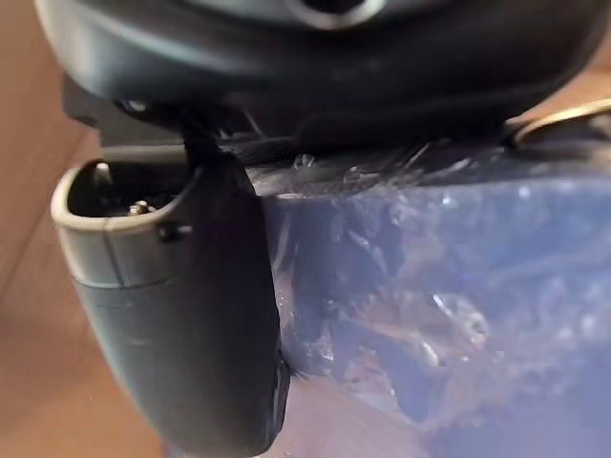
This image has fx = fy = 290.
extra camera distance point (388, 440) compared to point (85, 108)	5.0 centimeters.
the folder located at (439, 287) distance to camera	6.9 centimeters.
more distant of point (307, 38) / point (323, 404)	Point (323, 404).
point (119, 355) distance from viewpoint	6.1 centimeters.
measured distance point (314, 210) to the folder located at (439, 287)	3.6 centimeters.
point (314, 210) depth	7.4 centimeters.
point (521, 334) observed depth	6.7 centimeters.
